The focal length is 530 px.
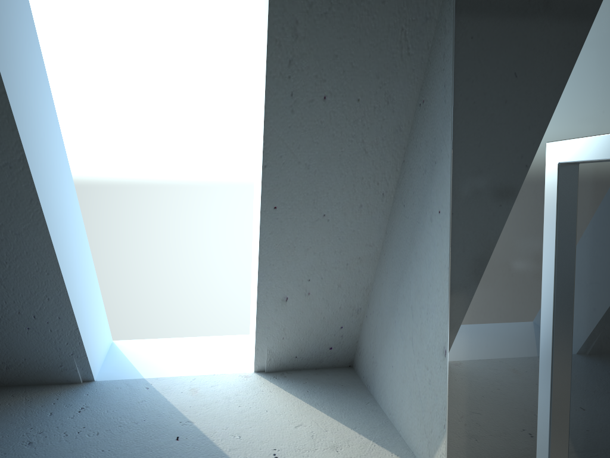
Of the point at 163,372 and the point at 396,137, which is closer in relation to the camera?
the point at 396,137

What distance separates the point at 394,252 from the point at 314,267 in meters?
0.32

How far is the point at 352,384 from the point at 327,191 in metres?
0.89

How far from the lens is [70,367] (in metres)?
2.12

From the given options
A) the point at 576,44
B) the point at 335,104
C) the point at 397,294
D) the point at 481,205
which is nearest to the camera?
the point at 576,44

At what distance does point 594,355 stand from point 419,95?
0.91 m

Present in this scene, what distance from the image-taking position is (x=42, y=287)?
1.82 meters

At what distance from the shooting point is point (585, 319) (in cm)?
82

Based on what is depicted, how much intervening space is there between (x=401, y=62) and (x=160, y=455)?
1.34 meters

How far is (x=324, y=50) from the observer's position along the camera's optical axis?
139 centimetres

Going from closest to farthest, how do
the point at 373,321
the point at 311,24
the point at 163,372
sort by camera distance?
the point at 311,24, the point at 373,321, the point at 163,372

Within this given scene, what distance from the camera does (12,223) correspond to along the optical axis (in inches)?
64.1

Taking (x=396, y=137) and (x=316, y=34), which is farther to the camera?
(x=396, y=137)

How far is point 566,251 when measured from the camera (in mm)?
689

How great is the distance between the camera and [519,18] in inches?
39.1

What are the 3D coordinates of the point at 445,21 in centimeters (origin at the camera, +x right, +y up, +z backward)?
(35, 52, -132)

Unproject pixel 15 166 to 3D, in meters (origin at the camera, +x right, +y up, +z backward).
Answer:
(-0.82, 0.18, -1.50)

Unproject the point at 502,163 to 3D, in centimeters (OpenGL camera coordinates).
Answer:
(40, 13, -106)

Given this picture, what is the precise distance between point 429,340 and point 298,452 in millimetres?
542

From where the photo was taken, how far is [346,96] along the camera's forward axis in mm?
1483

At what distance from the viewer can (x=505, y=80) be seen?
3.43 ft

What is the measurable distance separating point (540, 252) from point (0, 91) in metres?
1.33
